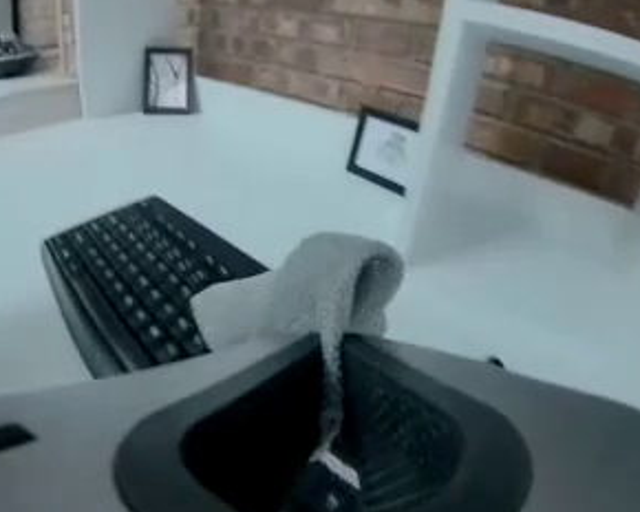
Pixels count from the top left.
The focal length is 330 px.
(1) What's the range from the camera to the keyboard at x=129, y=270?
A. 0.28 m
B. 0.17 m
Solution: A.
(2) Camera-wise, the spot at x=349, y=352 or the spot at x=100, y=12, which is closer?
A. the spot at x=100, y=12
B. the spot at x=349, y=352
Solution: B.
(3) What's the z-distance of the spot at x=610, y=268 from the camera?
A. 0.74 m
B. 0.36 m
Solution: B.
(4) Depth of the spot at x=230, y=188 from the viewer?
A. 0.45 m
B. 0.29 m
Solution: A.
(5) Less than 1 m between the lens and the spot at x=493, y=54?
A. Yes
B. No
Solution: A.
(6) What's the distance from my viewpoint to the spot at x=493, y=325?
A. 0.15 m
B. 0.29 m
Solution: B.
